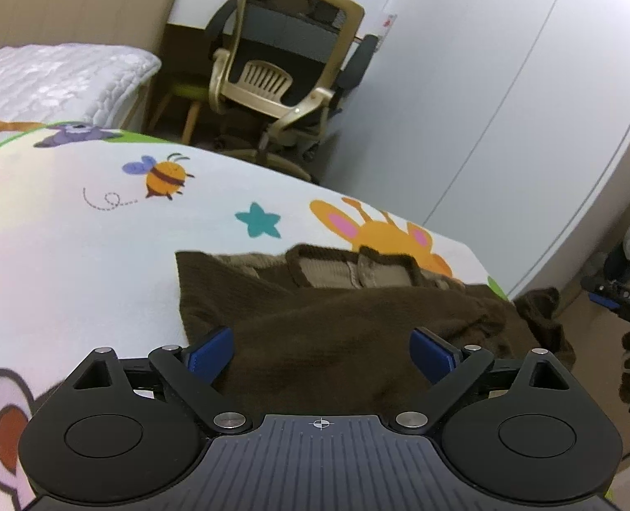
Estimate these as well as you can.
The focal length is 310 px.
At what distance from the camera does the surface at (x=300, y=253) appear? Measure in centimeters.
26.1 cm
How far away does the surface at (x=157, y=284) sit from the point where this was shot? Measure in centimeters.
19.1 cm
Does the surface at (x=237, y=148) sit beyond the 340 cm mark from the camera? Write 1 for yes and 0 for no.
0
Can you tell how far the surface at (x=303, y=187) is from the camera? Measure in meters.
0.355 m
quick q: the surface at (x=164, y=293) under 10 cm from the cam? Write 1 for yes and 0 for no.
0
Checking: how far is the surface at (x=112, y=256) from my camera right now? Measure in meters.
0.188 m
